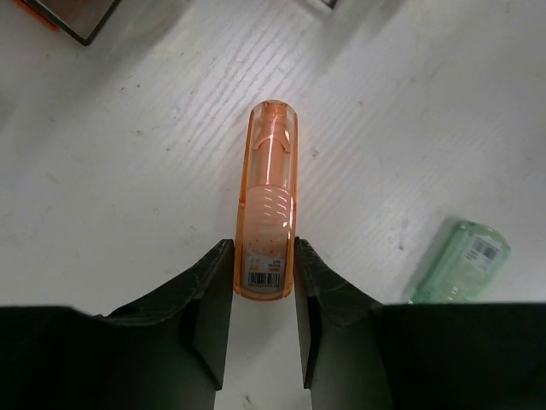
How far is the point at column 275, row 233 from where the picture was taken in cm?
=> 13.8
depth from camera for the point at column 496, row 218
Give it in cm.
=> 16.8
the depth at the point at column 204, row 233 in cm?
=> 16.0
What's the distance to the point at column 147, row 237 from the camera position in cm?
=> 15.8
